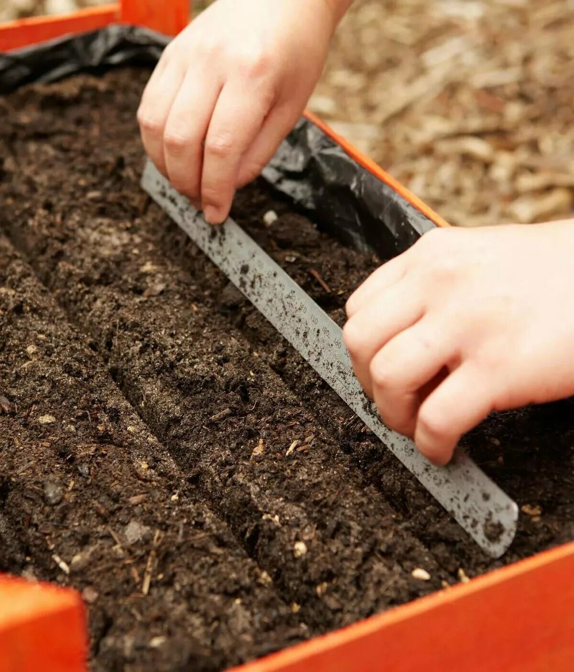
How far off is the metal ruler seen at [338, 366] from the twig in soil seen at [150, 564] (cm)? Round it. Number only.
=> 15
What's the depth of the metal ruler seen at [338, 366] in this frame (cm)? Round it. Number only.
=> 61
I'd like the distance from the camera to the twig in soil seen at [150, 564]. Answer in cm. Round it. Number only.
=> 52
